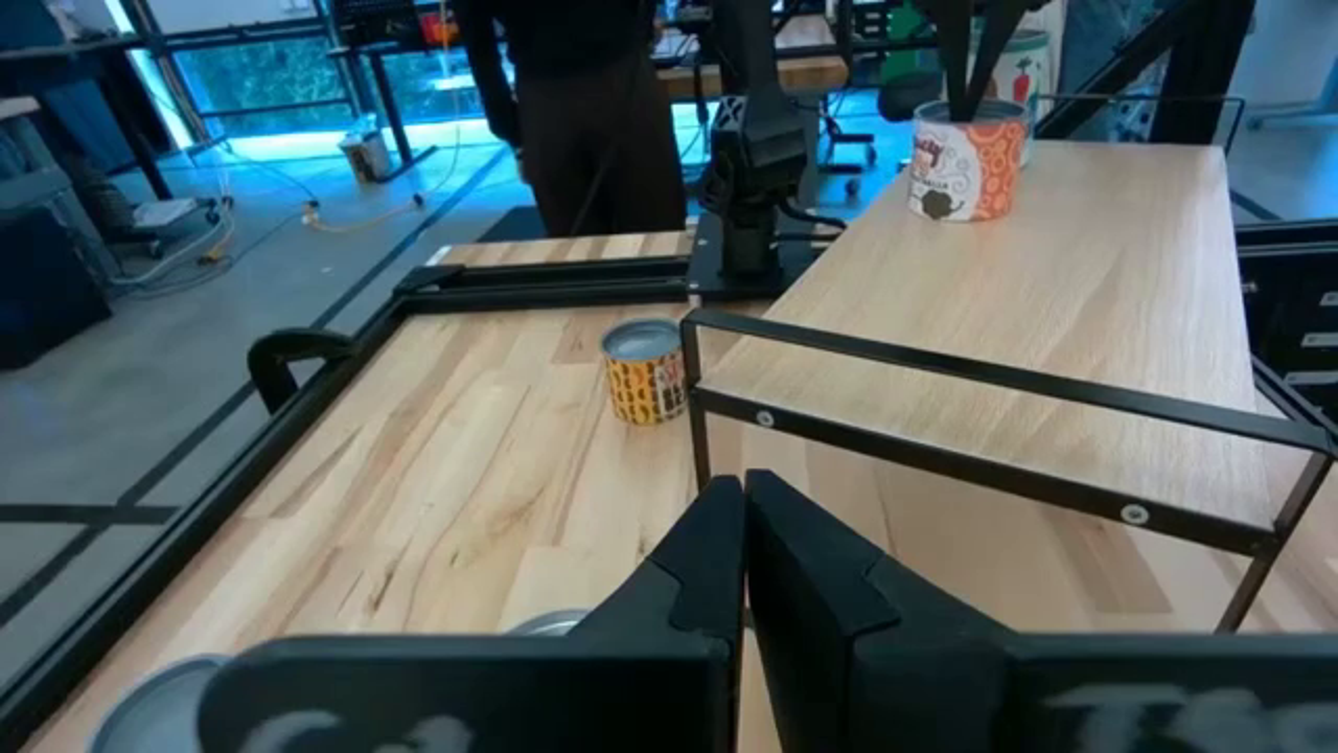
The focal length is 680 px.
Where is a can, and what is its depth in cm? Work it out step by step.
Position in the image: (642, 346)
Opposite edges: (637, 321), (654, 422)
Apparent size = √((654 − 637)² + (422 − 321)²) = 102 px
True size ≈ 7.9 cm
Depth = focal length × true size / apparent size = 680 × 7.9 / 102 = 52.7 cm
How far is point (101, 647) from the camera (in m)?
0.377
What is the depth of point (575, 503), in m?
0.447
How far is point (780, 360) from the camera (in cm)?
29.7
